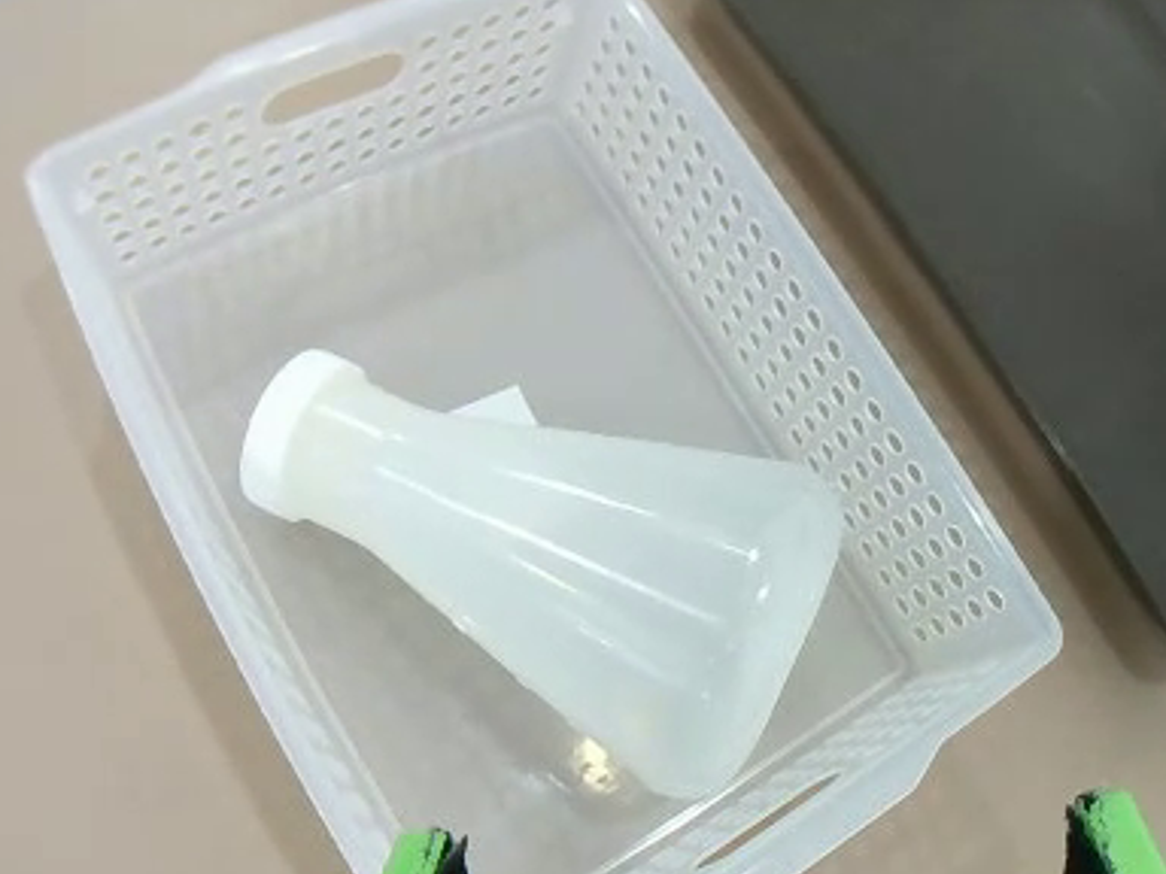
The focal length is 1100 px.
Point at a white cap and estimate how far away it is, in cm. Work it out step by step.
Location: (314, 368)
Edges: (260, 505), (325, 354)
Size in the image = sqrt((325 - 260)^2 + (505 - 354)^2) = 164 px
Actual size ≈ 4.9 cm
Depth = focal length * actual size / size in the image = 1100 * 4.9 / 164 = 32.9 cm
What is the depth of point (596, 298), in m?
0.398
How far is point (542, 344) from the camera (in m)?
0.387
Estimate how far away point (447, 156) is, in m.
0.395
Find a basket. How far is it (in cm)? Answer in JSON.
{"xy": [535, 213], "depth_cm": 39.9}
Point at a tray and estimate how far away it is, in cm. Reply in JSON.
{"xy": [1143, 244], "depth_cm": 48.6}
